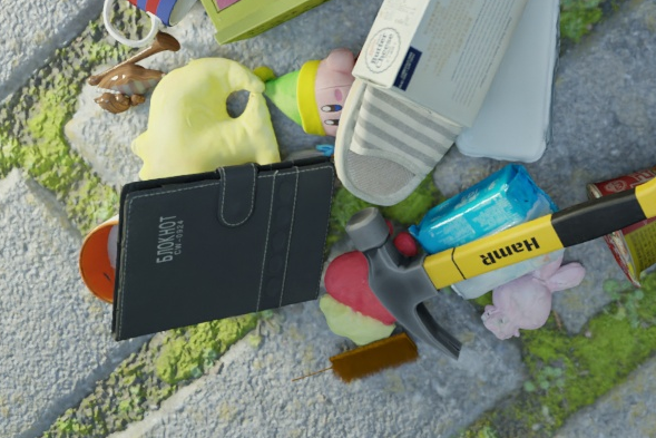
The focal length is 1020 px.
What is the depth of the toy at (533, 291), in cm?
101.0
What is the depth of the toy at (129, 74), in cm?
101.9
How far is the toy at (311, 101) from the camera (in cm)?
100.0
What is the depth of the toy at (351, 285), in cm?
102.0
